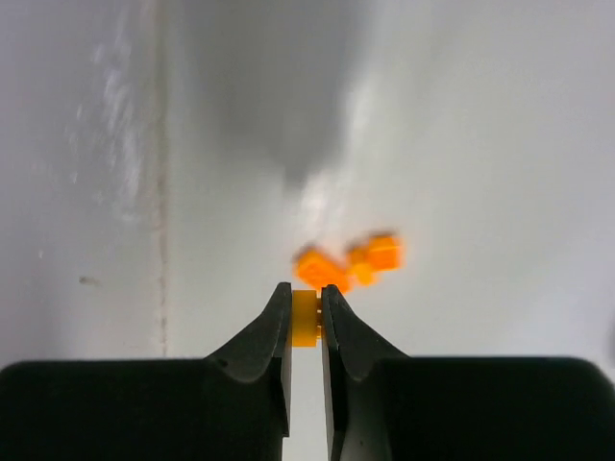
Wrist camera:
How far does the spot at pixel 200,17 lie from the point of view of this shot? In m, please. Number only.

0.156

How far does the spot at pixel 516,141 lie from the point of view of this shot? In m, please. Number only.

0.190

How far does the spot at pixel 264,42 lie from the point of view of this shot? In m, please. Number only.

0.162

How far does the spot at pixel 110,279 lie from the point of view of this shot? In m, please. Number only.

0.216

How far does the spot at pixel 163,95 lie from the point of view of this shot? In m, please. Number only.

0.171

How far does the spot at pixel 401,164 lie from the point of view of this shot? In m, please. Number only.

0.194

